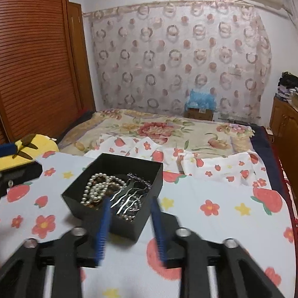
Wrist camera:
**Question:** Find the distance between the surface at [109, 111] and the camera. Answer in a sentence.
**Answer:** The surface at [109, 111] appears at a camera distance of 142.8 cm.

**Question:** Which is more close to camera, the black box located at [79, 194] or the surface at [91, 41]? Answer in a sentence.
**Answer:** From the camera's viewpoint, the closer of the black box located at [79, 194] and the surface at [91, 41] is the black box located at [79, 194].

**Question:** Is the surface at [34, 213] farther from the camera than the surface at [220, 150]?
**Answer:** No

**Question:** Depth reading at the surface at [135, 52]? Tell me briefly.
**Answer:** The surface at [135, 52] sits 180.6 cm from the camera.

**Question:** Could you estimate how far the surface at [171, 170] is from the camera? Answer in a sentence.
**Answer:** The range from the camera to the surface at [171, 170] is 73.9 cm.

